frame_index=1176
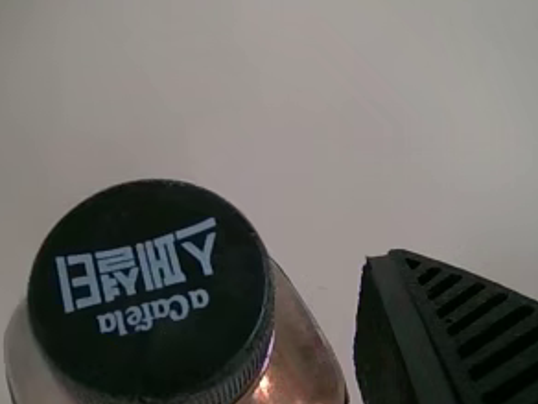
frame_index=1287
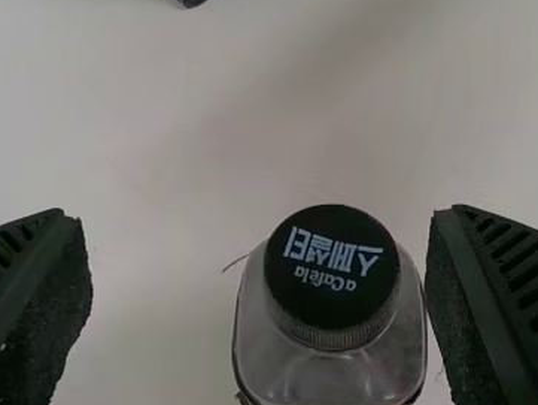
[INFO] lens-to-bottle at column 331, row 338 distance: 16.0 cm
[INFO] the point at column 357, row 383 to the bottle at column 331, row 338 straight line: 3.0 cm
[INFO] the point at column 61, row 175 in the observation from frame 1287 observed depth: 38.4 cm
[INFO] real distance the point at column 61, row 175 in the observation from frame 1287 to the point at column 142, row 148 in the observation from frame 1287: 5.4 cm
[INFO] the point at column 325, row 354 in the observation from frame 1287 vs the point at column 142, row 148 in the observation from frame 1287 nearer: The point at column 325, row 354 in the observation from frame 1287
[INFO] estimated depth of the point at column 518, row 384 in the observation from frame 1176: 9.0 cm
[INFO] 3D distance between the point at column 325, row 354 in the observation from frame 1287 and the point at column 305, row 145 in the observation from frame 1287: 22.3 cm
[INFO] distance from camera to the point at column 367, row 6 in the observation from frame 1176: 36.7 cm
